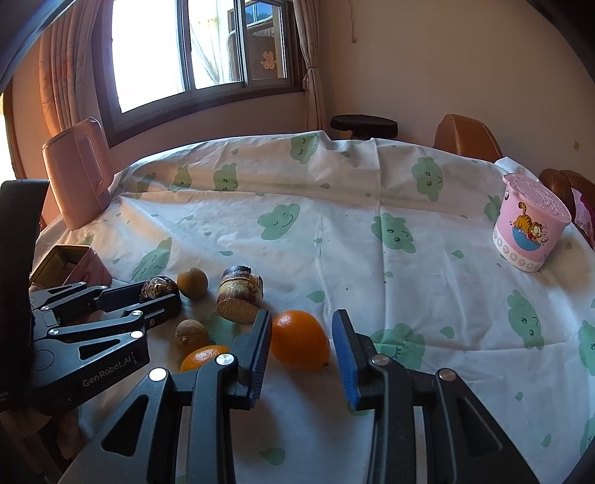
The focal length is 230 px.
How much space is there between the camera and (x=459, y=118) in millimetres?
860

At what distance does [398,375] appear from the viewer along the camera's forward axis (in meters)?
0.066

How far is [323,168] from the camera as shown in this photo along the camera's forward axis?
0.909ft

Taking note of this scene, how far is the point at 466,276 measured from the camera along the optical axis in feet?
0.559

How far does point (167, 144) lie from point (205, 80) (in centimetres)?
57.5

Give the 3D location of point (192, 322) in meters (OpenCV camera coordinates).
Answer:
(-0.071, 0.044, 0.134)

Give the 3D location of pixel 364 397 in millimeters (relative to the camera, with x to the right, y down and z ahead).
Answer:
(21, 47, 63)

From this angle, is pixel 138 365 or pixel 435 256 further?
pixel 435 256

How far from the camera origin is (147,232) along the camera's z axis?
0.252m

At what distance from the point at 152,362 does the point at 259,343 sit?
0.355ft

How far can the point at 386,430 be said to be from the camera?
44 millimetres

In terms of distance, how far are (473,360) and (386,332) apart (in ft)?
0.237

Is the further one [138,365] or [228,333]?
[228,333]

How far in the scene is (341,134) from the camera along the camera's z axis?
200.2 centimetres

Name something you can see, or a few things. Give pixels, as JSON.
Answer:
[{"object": "pink Garfield mug", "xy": [530, 227]}]

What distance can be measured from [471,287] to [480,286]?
0.012 m

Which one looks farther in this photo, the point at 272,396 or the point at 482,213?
the point at 482,213

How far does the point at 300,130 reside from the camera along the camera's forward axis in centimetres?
198.7
